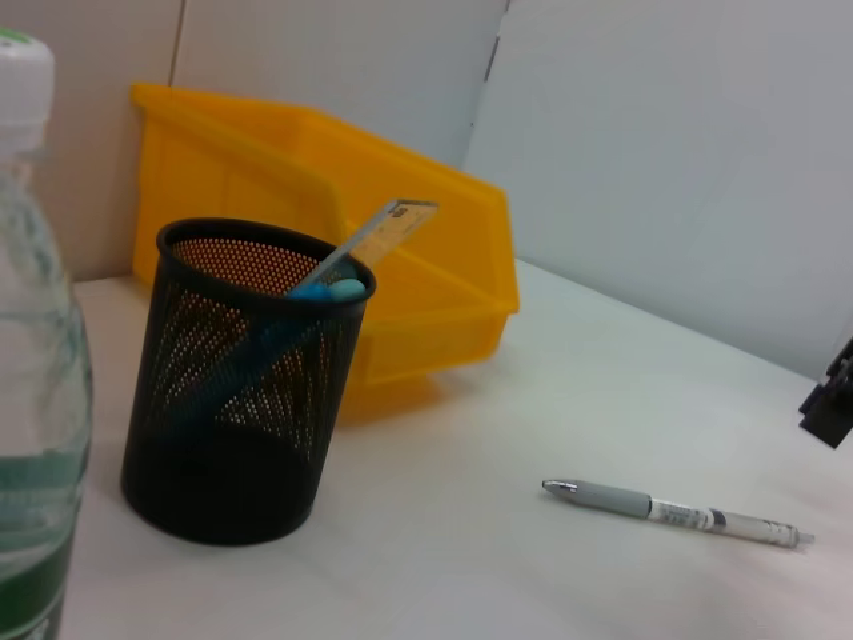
the pen holder depth (from camera): 28.5 cm.
required jaw opening for the pen holder: 7.5 cm.
real length of the pen holder: 13.0 cm.
range to the bottle: 15.3 cm.
